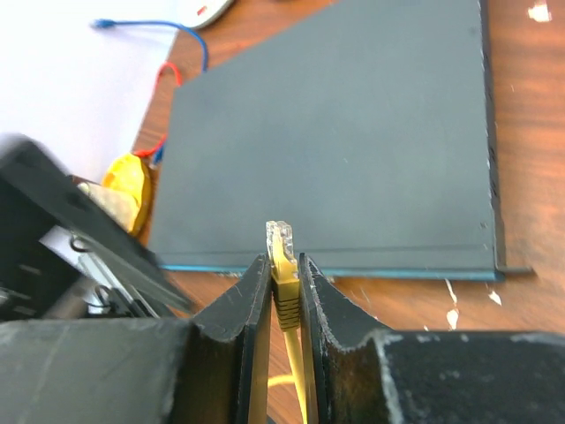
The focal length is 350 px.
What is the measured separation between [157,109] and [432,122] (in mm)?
571

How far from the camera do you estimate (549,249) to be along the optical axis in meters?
0.241

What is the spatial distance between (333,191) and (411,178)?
0.238 feet

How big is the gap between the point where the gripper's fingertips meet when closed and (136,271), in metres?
0.078

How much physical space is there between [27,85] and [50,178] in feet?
1.868

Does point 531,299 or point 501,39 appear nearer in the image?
point 531,299

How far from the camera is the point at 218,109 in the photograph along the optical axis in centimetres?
46.0

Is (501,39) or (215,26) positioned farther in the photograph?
(215,26)

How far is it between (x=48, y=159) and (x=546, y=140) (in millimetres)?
326

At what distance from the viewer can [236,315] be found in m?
0.081

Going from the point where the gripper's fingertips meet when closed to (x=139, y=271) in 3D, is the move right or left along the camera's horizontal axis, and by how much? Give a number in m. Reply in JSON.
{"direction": "left", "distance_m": 0.073}

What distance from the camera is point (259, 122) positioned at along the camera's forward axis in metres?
0.401

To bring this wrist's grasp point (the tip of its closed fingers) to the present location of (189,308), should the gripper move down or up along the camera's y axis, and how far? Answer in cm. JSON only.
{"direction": "down", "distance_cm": 2.7}

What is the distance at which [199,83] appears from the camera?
0.503m

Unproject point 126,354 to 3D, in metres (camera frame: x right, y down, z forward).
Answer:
(-0.015, 0.013, 0.032)

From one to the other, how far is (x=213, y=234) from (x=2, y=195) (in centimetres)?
25.2

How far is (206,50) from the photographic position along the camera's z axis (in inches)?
23.89

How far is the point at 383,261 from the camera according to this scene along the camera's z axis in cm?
27.2

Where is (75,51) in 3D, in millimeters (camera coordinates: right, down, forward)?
(-387, -299, 619)

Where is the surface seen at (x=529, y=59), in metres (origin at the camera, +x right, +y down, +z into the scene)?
(0.192, -0.126, 0.275)

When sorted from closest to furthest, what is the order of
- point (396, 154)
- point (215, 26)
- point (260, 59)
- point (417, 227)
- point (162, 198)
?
point (417, 227) < point (396, 154) < point (260, 59) < point (162, 198) < point (215, 26)

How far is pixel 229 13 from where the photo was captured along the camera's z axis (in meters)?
0.585

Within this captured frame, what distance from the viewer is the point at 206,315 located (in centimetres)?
8.0

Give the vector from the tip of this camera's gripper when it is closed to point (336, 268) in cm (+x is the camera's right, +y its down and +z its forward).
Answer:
(4.2, 2.6, 14.8)

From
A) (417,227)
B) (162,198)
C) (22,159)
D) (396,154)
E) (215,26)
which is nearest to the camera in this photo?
(22,159)

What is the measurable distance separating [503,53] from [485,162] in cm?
11.9
